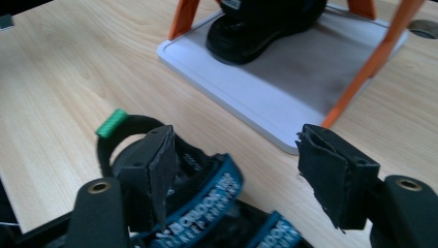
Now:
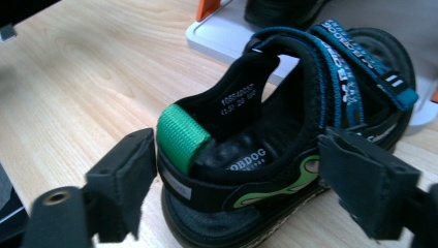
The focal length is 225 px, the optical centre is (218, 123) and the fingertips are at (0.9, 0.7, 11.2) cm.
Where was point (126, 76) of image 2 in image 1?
[102, 79]
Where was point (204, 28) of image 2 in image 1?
[173, 47]
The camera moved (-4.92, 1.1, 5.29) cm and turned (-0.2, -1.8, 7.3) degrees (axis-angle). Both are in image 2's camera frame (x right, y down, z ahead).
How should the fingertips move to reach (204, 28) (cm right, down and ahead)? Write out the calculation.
In image 1: (173, 47)
Lens distortion: small
Corrected for the turn = (173, 47) rotated by (0.2, 1.8, -7.3) degrees = (171, 52)
Parallax in x = 171 - 204 = -33 px
Pixels from centre = 171 - 218 = -47 px
Depth = (focal length × move right - pixels from centre × move ahead) / parallax = (225 × (-4.92) - (-47) × 5.29) / (-33) = (-1107 - (-248.63)) / (-33) = -858.37 / (-33) = 26.0 cm
Right of the camera = (x - centre x) × depth / focal length = (204 - 218) × 26.0 / 225 = -1.6 cm
Down from the camera = (y - centre y) × depth / focal length = (28 - 123) × 26.0 / 225 = -11.0 cm
Offset = (right, down, depth) - fingertips = (-1.6, -11.0, 26.0) - (0.9, 0.7, 11.2) = (-2.5, -11.7, 14.8) cm
If I closed now, would that point be between the fingertips? no
